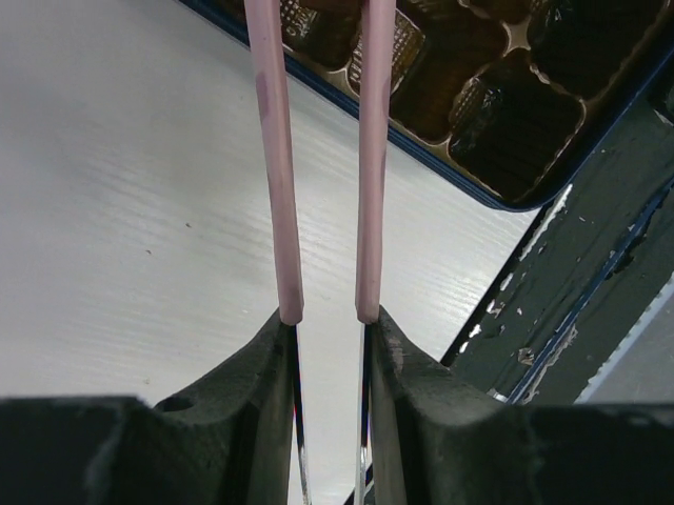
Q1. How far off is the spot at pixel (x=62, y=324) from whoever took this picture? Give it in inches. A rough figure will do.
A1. 8 in

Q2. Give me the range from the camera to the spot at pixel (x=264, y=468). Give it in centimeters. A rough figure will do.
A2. 8 cm

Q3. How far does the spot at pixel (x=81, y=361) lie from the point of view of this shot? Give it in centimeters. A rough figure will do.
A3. 21 cm

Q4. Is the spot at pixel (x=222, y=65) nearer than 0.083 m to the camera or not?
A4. Nope

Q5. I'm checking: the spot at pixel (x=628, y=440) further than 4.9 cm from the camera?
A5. Nope

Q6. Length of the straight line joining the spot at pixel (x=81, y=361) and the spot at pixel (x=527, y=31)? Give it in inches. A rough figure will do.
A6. 9 in

